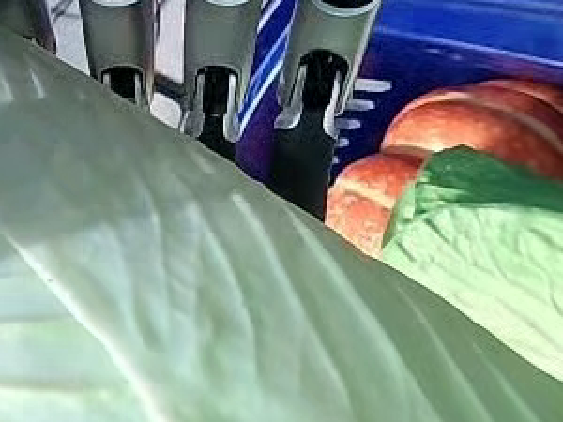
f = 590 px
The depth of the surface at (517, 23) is 29.7 centimetres.
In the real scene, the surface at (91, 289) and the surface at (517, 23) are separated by 27.4 centimetres, point to point.
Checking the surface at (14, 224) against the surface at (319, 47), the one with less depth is the surface at (14, 224).
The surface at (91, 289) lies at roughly 6.9 centimetres from the camera.
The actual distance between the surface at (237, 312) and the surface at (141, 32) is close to 7.7 centimetres.
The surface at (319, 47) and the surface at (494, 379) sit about 8.4 centimetres from each other.
